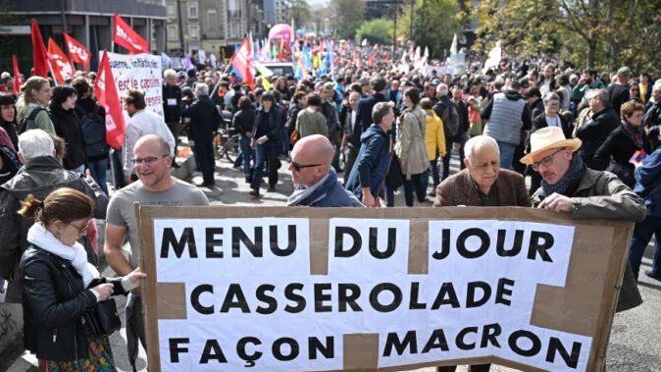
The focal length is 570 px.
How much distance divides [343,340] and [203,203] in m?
1.24

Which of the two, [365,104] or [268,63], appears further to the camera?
[268,63]

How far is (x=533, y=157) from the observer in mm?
3651

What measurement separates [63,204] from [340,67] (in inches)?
1303

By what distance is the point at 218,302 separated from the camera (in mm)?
2981

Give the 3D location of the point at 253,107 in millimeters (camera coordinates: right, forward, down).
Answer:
(-1484, 11021, -1514)

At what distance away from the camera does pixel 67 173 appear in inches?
160

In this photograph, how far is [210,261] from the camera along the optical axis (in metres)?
2.93

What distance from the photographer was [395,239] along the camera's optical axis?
3002 mm

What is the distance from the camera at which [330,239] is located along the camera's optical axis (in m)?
2.96

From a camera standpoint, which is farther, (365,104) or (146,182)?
(365,104)

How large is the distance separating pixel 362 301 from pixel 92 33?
4415 centimetres

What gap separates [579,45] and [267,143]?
19.3 meters

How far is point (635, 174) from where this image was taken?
6046 mm

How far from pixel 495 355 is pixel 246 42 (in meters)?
11.6

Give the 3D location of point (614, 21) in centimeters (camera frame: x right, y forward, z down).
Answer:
(958, 1911, -556)

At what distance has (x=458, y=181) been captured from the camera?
3.93 meters

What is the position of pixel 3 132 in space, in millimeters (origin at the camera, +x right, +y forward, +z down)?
(-3138, 5510, -518)

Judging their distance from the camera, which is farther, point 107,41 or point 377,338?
point 107,41

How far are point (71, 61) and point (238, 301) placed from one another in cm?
1154

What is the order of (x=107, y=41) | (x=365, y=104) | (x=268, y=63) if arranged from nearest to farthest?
(x=365, y=104), (x=268, y=63), (x=107, y=41)

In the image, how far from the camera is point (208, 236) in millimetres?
2905

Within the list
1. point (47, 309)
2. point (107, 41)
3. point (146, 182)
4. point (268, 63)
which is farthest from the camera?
point (107, 41)
